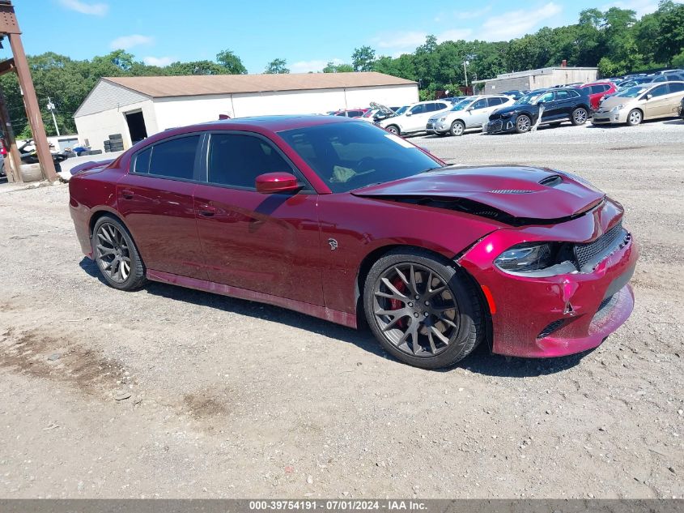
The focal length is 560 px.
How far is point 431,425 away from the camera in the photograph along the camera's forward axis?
9.93 feet

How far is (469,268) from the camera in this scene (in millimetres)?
3188

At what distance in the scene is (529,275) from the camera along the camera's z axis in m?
3.10

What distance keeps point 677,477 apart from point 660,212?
5.21m

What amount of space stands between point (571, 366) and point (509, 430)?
0.82m

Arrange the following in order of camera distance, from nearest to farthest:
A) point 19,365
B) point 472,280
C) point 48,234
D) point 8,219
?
point 472,280
point 19,365
point 48,234
point 8,219

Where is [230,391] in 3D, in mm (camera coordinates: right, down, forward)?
(-721, 867, 3596)

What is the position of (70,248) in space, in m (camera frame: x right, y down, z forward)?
(-3.95, -0.12, 8.09)

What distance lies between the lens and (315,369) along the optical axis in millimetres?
3752

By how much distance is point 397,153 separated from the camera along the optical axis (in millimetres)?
4641

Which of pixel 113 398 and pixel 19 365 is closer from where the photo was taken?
pixel 113 398

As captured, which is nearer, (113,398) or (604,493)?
(604,493)

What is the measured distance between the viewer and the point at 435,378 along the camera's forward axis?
3494 mm

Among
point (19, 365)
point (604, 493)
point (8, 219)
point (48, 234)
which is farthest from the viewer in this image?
point (8, 219)

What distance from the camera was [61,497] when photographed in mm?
2730

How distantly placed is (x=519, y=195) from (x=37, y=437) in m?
3.22

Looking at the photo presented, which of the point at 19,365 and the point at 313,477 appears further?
the point at 19,365

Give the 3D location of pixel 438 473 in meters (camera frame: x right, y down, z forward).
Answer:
(0.46, 1.03, 2.65)

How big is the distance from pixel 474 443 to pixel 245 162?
2763mm

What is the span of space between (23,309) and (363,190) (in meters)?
3.86

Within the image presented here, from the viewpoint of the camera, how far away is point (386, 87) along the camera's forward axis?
193 ft

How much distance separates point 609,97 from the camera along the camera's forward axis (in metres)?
20.6

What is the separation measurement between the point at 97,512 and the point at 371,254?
2077 mm
